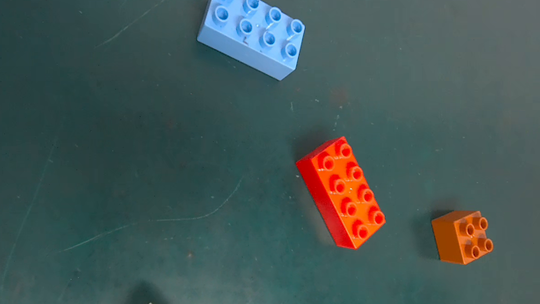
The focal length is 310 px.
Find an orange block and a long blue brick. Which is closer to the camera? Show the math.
Orange block: pixel (463, 242), depth ≈ 22.7 cm
Long blue brick: pixel (248, 28), depth ≈ 18.5 cm
Compare the depths: 18.5 < 22.7
Closer: long blue brick
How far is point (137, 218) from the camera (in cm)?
17.0
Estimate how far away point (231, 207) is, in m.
0.189
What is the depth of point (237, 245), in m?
0.188
